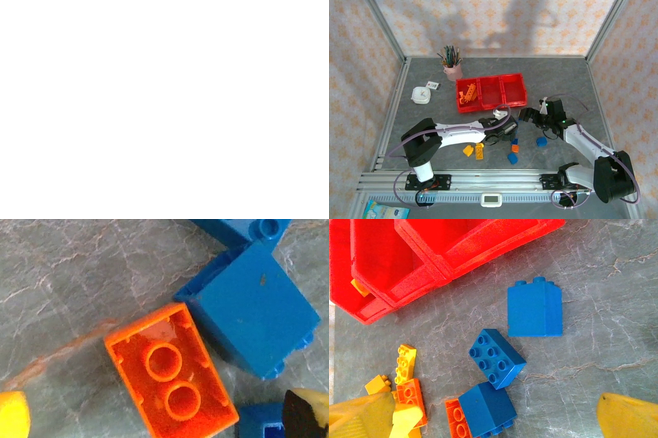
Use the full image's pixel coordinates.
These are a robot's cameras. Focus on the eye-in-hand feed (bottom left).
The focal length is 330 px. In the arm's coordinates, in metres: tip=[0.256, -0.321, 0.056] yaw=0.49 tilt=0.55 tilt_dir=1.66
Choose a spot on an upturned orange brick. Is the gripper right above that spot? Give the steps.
Upturned orange brick: at (173, 389)
Going straight down, the gripper lands at: (138, 387)
Gap right in the picture ≈ 0.012 m
Gap up in the picture ≈ -0.001 m
Picture right, in the arm's axes = (cos(yaw), sin(yaw)) = (cos(0.49), sin(0.49)) = (0.882, 0.471)
Picture up, in the arm's axes = (-sin(yaw), cos(yaw)) = (-0.471, 0.882)
Move = gap right * picture right + gap up * picture up = 0.012 * (0.882, 0.471) + (-0.001) * (-0.471, 0.882) = (0.011, 0.005) m
New position = tip + move = (0.256, -0.321) + (0.011, 0.005) = (0.267, -0.316) m
Distance to move = sqrt(0.011^2 + 0.005^2) = 0.012 m
Lined up (within 0.02 m)? 0.012 < 0.02, so yes
